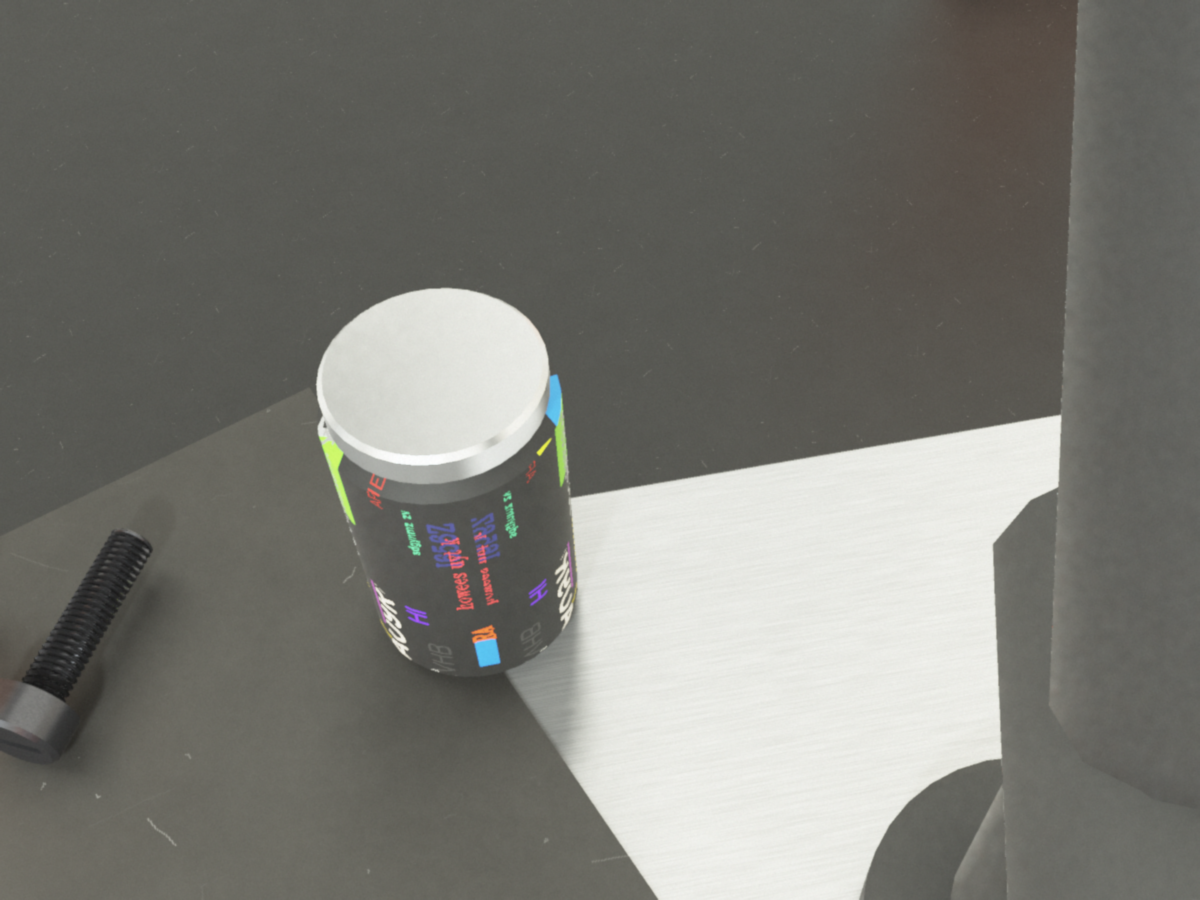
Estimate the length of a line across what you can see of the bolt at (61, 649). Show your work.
Actual span ≈ 10.2 cm
Edge pixels: (16, 757), (112, 531)
Apparent span = √((112 − 16)² + (757 − 531)²) = 246 px
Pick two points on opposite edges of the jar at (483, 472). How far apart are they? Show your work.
Actual span ≈ 8.4 cm
Edge pixels: (347, 517), (565, 445)
Apparent span = √((565 − 347)² + (517 − 445)²) = 230 px
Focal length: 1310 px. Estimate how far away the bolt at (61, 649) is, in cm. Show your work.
Depth = focal length × actual span ÷ apparent span = 1310 × 10.2 ÷ 246 = 54.3 cm
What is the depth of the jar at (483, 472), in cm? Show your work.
Depth = focal length × actual span ÷ apparent span = 1310 × 8.4 ÷ 230 = 47.8 cm
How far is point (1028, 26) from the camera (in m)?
2.353
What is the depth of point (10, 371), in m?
1.931
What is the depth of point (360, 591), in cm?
58.3
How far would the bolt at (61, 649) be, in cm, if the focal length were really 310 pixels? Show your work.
Depth = focal length × actual span ÷ apparent span = 310 × 10.2 ÷ 246 = 12.9 cm
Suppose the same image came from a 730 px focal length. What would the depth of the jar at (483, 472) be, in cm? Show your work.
Depth = focal length × actual span ÷ apparent span = 730 × 8.4 ÷ 230 = 26.7 cm
